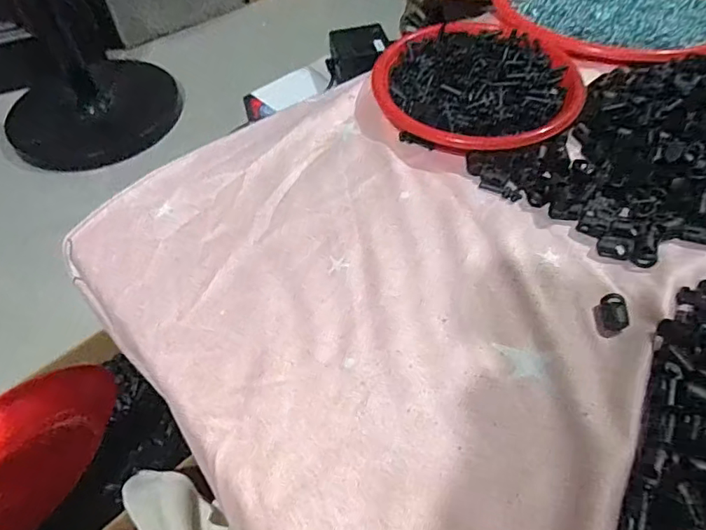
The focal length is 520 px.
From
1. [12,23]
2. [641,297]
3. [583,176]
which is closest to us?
[641,297]

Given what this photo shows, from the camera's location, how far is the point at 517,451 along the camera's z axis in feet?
0.837

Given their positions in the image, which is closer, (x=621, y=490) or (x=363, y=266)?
(x=621, y=490)

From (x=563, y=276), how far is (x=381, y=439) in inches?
6.01

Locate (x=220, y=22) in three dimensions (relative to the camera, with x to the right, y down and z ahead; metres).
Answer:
(-0.379, -0.693, 1.474)

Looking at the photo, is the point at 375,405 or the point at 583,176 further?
the point at 583,176

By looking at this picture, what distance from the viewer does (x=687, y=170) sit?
1.093 ft

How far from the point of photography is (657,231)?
1.071 feet

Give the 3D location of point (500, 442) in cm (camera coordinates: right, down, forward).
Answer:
(7.4, 8.9, 26.0)

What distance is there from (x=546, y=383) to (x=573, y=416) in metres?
0.021

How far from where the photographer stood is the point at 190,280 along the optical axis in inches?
12.94

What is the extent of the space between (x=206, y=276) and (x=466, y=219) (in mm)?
177

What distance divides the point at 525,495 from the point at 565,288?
129mm

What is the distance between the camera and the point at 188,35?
1444mm

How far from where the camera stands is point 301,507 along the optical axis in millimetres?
244

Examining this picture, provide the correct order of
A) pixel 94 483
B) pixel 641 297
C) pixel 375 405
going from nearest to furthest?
pixel 375 405 → pixel 641 297 → pixel 94 483

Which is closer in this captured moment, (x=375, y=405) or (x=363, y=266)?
(x=375, y=405)

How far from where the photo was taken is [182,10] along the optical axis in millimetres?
1402

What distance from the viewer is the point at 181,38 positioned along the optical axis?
4.726 feet

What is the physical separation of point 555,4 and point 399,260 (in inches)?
12.74

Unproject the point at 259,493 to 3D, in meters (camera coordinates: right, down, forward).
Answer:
(-0.045, 0.110, 0.249)

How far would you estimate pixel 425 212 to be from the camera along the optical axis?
35.7cm

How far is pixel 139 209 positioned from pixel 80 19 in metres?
1.155
